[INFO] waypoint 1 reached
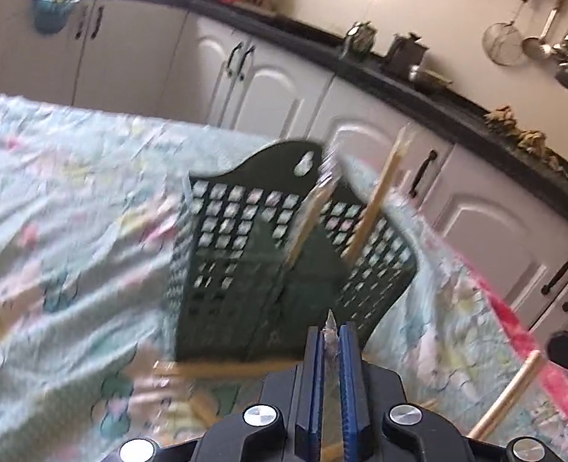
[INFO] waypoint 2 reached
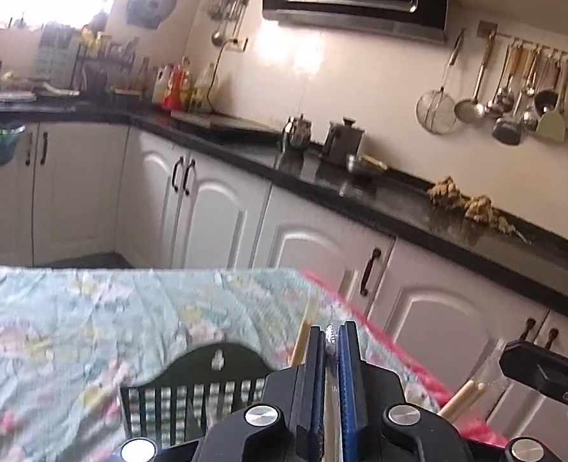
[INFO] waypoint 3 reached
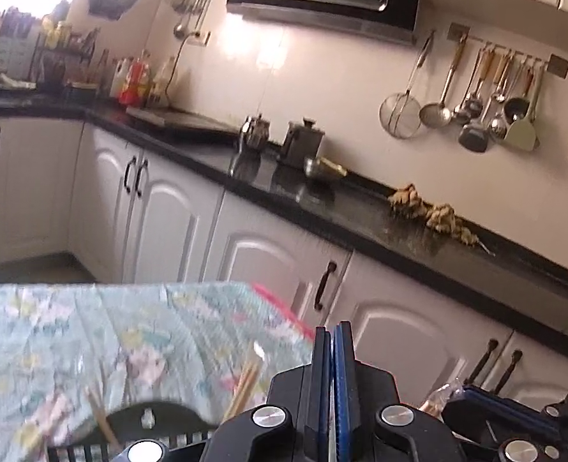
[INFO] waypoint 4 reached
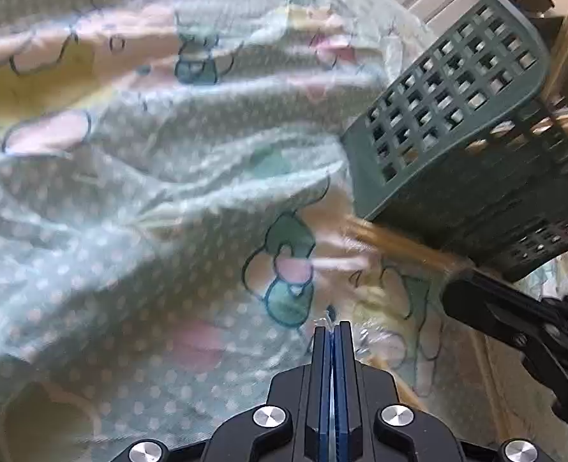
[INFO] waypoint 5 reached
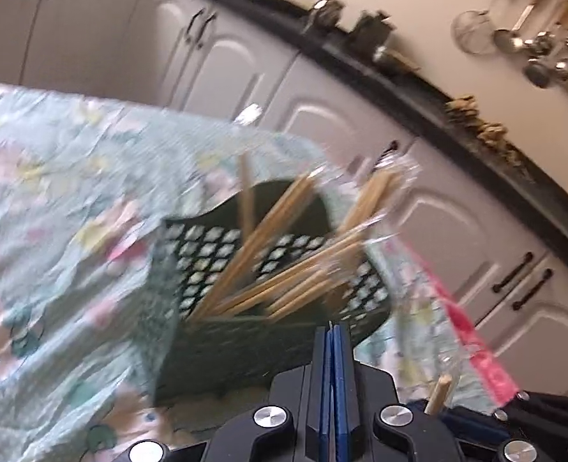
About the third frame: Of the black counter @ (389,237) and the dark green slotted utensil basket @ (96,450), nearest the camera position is the dark green slotted utensil basket.
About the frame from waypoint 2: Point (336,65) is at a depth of 155 centimetres.
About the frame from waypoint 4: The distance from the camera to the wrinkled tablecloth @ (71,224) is 11 centimetres.
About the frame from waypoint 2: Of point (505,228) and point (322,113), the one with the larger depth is point (322,113).
